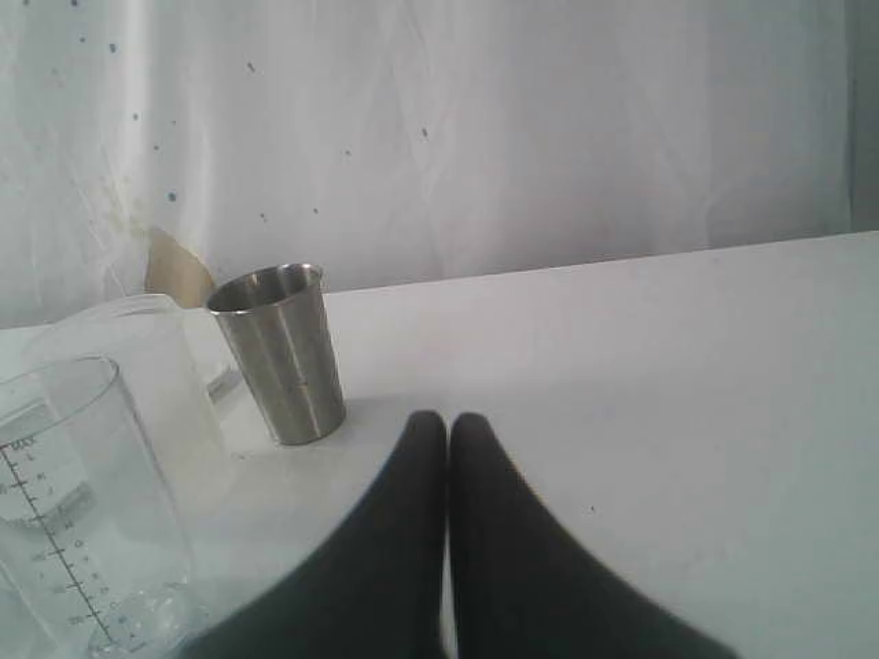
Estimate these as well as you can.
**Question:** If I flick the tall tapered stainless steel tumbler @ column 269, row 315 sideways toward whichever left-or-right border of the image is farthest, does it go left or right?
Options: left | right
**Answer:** right

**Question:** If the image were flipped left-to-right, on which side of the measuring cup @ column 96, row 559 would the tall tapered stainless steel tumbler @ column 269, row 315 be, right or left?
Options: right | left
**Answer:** left

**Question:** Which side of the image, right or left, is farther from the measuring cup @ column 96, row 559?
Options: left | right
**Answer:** right

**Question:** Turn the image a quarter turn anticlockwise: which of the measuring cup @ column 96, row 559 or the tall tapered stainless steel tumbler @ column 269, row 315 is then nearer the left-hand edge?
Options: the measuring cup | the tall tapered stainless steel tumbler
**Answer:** the tall tapered stainless steel tumbler

